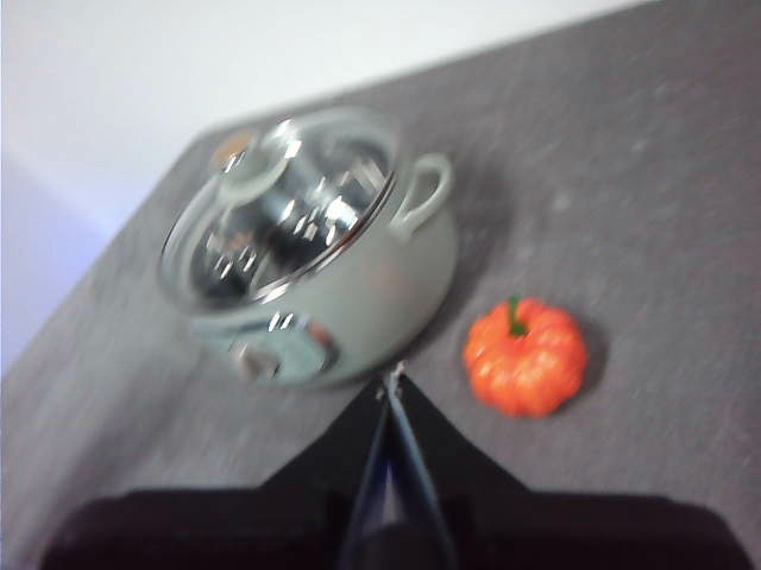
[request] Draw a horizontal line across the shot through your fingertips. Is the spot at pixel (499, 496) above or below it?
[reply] below
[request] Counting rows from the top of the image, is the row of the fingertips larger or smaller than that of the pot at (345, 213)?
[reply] larger
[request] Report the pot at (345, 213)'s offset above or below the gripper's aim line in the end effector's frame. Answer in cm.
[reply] 6.1 centimeters down
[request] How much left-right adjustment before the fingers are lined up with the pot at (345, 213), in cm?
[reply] 4.5 centimeters left
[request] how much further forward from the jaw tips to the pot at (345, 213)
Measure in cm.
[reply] approximately 43.0 centimeters
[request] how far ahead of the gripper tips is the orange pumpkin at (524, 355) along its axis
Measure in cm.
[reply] approximately 19.4 centimeters
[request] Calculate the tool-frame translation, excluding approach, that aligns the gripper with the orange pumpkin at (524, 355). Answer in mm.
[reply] 89 millimeters right / 99 millimeters down
